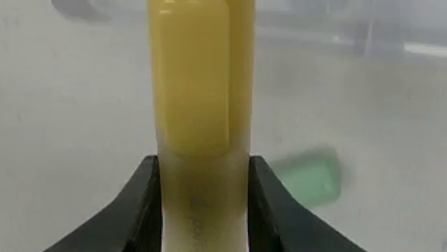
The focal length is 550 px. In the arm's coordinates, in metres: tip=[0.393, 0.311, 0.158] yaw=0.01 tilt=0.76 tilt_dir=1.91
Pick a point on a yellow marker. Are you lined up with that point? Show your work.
Yellow marker: pixel (199, 54)
Spot straight below the gripper: (208, 155)
Gap right in the picture: about 0.007 m
Gap up in the picture: about 0.030 m
Picture right, in the arm's axes = (cos(yaw), sin(yaw)) = (cos(0.01), sin(0.01)) = (1.000, 0.010)
Picture up, in the arm's axes = (-sin(yaw), cos(yaw)) = (-0.010, 1.000)
Move = gap right * picture right + gap up * picture up = 0.007 * (1.000, 0.010) + 0.030 * (-0.010, 1.000) = (0.007, 0.030) m
Target = tip + move = (0.393, 0.311) + (0.007, 0.030) = (0.400, 0.341) m
Distance to move = sqrt(0.007^2 + 0.030^2) = 0.031 m
Lined up (within 0.02 m)? 0.031 >= 0.02, so no
